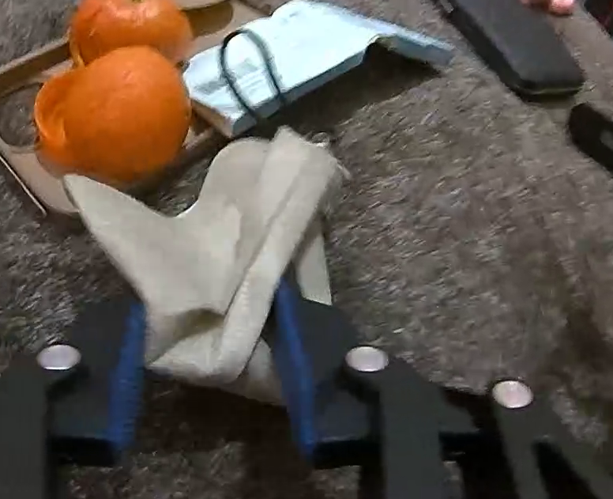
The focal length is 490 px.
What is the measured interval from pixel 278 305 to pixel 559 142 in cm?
21.4

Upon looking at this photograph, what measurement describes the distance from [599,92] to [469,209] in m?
0.210

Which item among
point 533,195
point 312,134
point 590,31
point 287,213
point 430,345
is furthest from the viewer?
point 590,31

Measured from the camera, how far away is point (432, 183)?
0.193m

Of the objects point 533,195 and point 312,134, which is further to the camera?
point 533,195

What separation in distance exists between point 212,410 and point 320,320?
0.154 ft

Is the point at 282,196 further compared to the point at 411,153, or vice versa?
the point at 411,153

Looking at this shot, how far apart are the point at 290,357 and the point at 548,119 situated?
23.6cm

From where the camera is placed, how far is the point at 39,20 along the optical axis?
0.566ft

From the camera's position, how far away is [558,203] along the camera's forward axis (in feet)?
0.701

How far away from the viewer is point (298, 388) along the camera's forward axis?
8.2 centimetres

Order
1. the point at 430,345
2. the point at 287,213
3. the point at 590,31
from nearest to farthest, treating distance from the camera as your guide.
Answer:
1. the point at 287,213
2. the point at 430,345
3. the point at 590,31

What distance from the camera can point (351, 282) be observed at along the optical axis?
0.158 metres

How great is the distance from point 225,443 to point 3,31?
0.183m

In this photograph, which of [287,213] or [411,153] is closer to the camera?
[287,213]

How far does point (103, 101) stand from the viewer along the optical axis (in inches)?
4.86

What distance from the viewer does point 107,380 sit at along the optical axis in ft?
0.251

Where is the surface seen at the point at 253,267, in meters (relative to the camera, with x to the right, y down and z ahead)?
(-0.012, 0.004, 0.113)

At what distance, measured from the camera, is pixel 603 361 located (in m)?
0.174

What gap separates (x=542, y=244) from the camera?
19.6 centimetres

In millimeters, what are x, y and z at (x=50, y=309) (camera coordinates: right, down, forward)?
(-69, 19, 122)

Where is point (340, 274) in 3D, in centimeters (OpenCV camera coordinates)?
(1.1, 0.8, 15.8)

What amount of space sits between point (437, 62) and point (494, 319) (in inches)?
5.29
